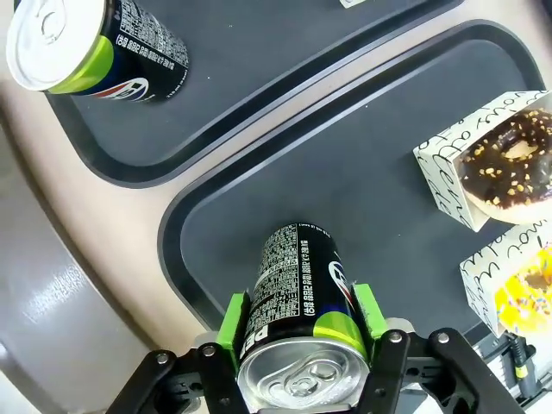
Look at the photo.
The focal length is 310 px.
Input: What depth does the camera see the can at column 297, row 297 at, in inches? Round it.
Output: 5 in
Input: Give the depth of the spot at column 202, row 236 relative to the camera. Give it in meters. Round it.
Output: 0.21 m
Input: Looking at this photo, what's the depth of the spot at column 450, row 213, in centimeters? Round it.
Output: 20 cm
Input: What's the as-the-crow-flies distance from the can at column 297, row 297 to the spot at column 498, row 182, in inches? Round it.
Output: 5 in
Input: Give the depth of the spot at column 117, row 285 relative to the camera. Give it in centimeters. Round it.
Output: 22 cm
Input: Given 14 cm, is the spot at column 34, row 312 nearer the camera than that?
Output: No
